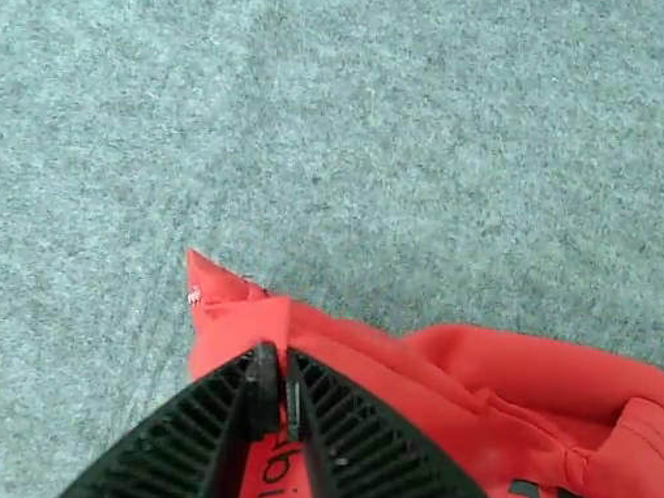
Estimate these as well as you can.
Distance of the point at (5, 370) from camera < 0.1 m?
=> No
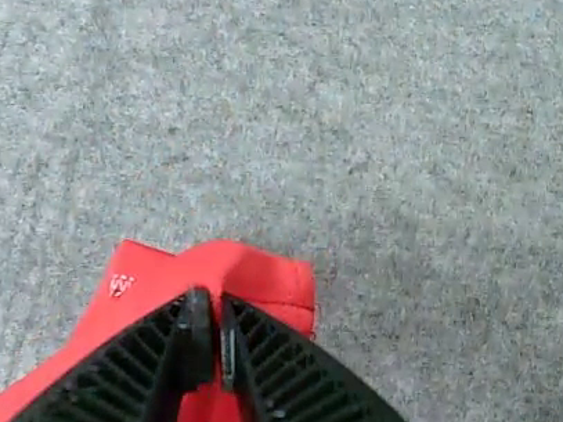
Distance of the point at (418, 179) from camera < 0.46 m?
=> Yes
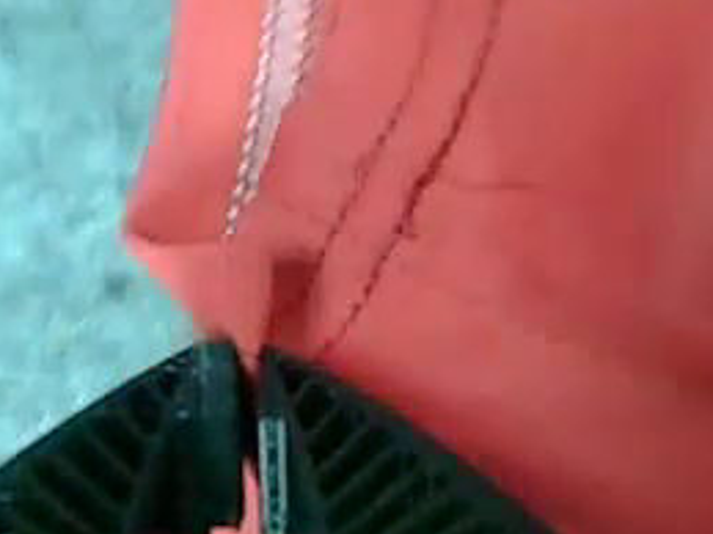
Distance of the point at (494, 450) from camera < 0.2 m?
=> Yes
